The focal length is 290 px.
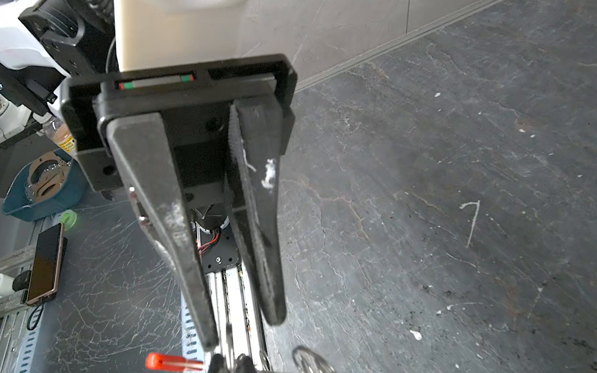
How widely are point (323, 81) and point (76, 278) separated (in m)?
0.660

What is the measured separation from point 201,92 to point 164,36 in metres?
0.022

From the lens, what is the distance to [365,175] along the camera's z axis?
524mm

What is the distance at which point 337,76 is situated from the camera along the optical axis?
66.5cm

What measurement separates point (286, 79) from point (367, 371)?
14.37 inches

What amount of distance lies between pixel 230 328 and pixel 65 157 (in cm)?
61.6

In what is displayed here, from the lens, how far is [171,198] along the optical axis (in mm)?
94

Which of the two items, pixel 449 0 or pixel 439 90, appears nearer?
pixel 439 90

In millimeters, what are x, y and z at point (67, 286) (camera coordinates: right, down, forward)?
(-483, 197, 520)

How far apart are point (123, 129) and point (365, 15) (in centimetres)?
69.9

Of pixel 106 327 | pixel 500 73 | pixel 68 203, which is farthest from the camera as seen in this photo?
pixel 68 203

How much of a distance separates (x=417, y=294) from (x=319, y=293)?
124 mm

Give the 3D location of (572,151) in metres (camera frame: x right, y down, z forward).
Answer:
(0.348, -0.040, 0.480)

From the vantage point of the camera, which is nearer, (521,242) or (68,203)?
(521,242)

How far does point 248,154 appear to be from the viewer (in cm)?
10.8

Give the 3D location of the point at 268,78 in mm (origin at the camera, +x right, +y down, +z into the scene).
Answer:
(-15, -45, 134)

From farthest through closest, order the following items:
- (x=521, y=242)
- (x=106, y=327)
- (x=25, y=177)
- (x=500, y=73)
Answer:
(x=25, y=177), (x=500, y=73), (x=106, y=327), (x=521, y=242)

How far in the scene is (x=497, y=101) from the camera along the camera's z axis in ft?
1.790

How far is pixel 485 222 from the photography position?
0.450 meters

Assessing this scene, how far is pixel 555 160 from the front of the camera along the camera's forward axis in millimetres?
478

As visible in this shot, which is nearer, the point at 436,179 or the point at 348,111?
the point at 436,179

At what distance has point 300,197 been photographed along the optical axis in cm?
52.7

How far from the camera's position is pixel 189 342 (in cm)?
42.5
